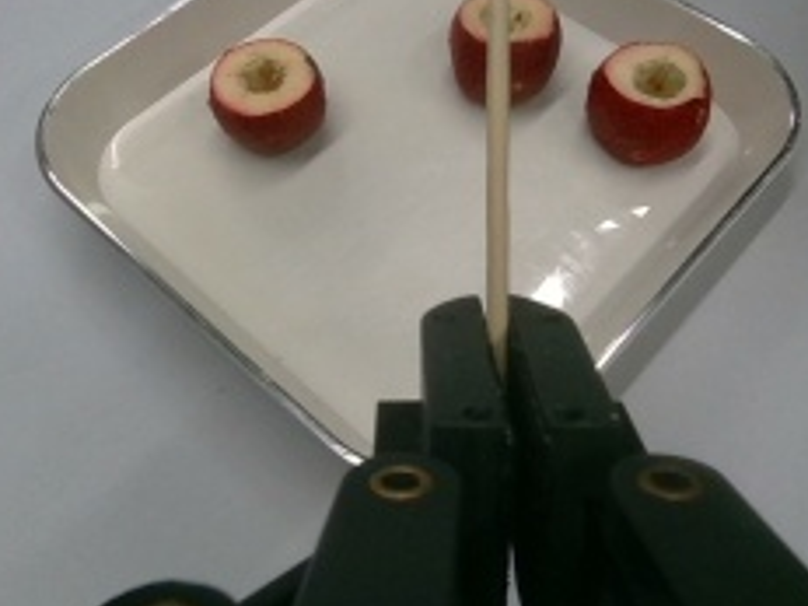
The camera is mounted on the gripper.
Turned upside down by a half turn, would the image show the red hawthorn-like fruit located at (652, 82) in its right half?
no

If the two vertical halves of the frame changed places, would the red hawthorn-like fruit located at (652, 82) be found to the right of the centre line?
no

